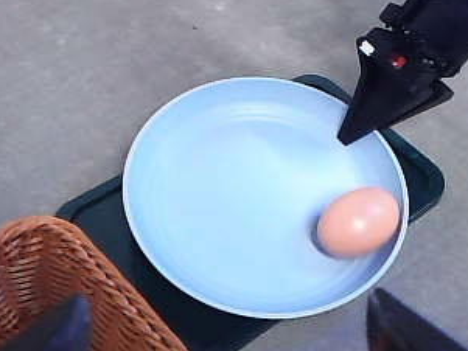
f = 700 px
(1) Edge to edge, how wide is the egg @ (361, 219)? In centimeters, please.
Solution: 6.3 centimeters
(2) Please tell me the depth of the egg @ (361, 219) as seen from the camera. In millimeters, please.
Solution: 492 millimeters
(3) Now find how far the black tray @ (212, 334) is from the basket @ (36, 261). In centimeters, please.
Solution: 12.3 centimeters
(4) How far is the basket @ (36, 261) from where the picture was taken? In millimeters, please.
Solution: 451 millimeters
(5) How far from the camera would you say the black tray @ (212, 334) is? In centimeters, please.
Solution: 46.5 centimeters
